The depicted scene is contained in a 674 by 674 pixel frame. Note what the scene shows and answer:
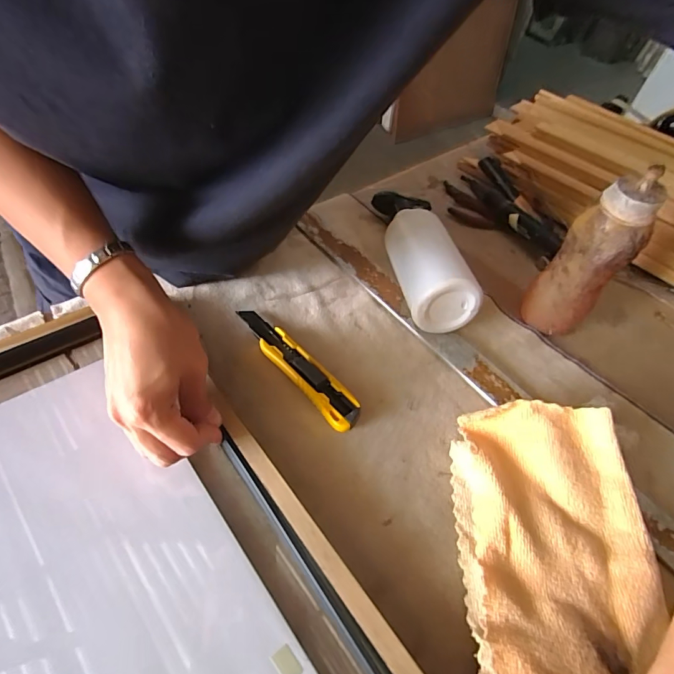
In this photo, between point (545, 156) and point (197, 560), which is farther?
point (197, 560)

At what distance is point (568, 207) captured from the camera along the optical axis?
2.058ft

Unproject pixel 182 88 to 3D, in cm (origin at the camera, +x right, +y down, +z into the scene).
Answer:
(-7.6, -11.9, 21.1)

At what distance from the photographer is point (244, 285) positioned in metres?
0.481

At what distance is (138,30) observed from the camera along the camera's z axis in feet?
0.587

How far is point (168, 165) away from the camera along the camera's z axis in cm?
28.3

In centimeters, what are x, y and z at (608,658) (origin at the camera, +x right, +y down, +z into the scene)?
(16.9, 20.4, 27.4)

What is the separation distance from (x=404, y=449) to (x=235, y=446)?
146mm

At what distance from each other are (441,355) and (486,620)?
0.239 metres

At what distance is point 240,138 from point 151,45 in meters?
0.080

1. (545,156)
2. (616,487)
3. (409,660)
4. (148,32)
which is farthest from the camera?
(545,156)

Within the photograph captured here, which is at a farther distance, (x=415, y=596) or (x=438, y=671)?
(x=415, y=596)

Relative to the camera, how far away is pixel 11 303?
4.538ft

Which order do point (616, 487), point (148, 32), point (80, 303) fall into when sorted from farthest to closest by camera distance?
point (80, 303) → point (616, 487) → point (148, 32)

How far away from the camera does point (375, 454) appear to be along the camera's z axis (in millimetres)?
369

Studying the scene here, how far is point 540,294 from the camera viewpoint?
47.6cm

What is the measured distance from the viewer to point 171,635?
1935 millimetres

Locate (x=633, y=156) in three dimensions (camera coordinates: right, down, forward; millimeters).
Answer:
(394, -238, 639)

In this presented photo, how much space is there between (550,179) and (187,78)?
577mm

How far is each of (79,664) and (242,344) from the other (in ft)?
7.868

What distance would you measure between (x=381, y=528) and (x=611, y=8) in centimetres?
32.2

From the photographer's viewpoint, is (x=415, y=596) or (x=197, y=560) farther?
(x=197, y=560)

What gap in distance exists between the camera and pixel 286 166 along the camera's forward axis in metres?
0.264
